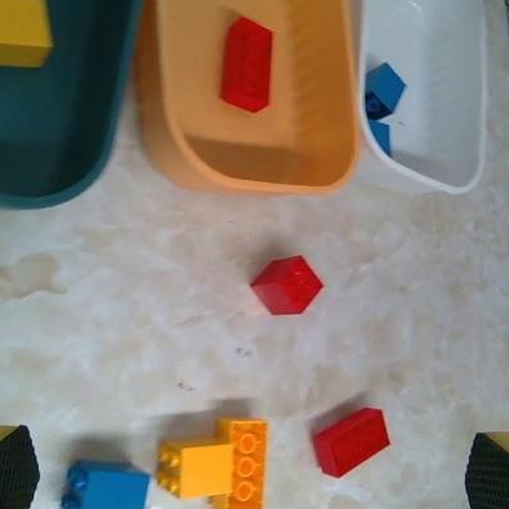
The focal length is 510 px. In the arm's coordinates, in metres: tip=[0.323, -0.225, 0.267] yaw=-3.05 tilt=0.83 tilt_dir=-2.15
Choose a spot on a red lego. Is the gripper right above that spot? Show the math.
Red lego: at (246, 64)
Going straight down, the gripper lands at: (8, 381)
Gap right in the picture ≈ 0.143 m
Gap up in the picture ≈ 0.236 m
Picture right, in the arm's axes = (cos(yaw), sin(yaw)) = (cos(-3.05), sin(-3.05)) = (-0.996, -0.091)
Picture up, in the arm's axes = (-sin(yaw), cos(yaw)) = (0.091, -0.996)
Move = gap right × picture right + gap up × picture up = 0.143 × (-0.996, -0.091) + 0.236 × (0.091, -0.996) = (-0.121, -0.248) m
Goal = tip + move = (0.323, -0.225) + (-0.121, -0.248) = (0.202, -0.473) m
Length of the move = √((-0.121)² + (-0.248)²) = 0.276 m
Lined up (within 0.02 m)? 0.276 ≥ 0.02, so no
